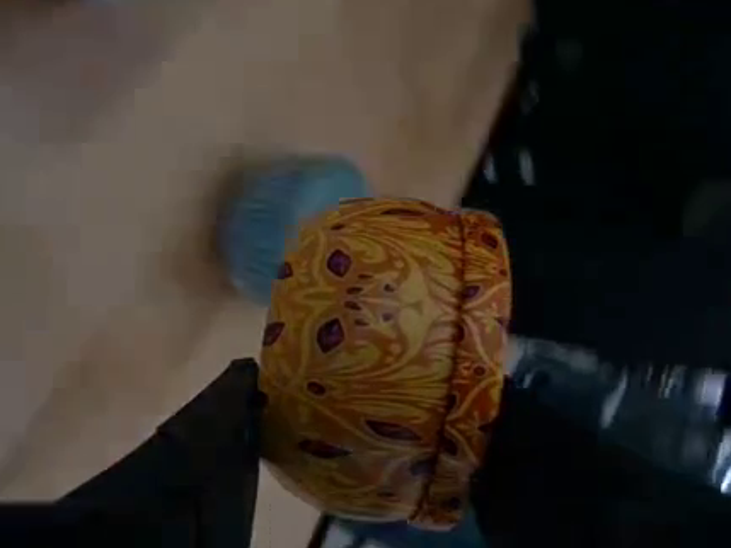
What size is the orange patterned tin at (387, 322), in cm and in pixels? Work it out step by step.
Physical size ≈ 5.8 cm
Edges: (363, 520), (402, 199)
Apparent size = √((402 − 363)² + (520 − 199)²) = 323 px
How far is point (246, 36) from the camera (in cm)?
20.8
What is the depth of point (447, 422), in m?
0.08
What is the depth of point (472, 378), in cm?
8.3
